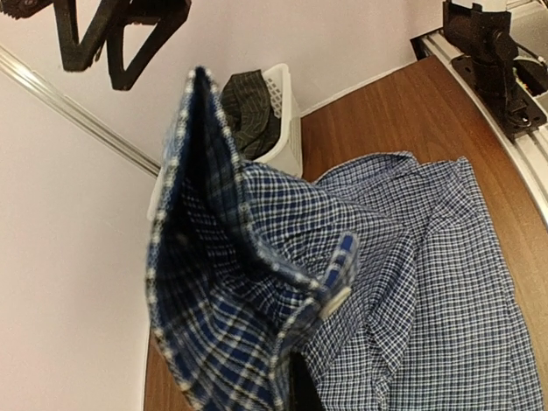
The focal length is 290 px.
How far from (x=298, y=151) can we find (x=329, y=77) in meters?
0.211

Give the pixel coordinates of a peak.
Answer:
(239, 284)

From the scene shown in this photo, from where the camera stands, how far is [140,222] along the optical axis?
686mm

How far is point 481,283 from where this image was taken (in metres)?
0.241

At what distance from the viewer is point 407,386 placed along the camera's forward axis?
234mm

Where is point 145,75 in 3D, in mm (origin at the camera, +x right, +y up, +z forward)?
(-277, 281, 554)

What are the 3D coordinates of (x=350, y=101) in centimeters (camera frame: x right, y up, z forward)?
(14.3, 19.7, 51.8)

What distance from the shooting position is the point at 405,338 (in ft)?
0.822

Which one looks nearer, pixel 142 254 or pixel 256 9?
pixel 256 9

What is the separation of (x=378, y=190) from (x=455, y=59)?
0.290m

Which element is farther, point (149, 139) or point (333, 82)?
point (149, 139)

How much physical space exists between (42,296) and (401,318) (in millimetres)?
592

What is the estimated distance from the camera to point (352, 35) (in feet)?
1.586

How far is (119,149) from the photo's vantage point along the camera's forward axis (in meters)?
0.693

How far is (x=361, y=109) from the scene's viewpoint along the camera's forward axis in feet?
1.606

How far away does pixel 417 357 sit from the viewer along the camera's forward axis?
243 mm

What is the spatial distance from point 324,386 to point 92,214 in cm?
58.2

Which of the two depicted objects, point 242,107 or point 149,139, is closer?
point 242,107
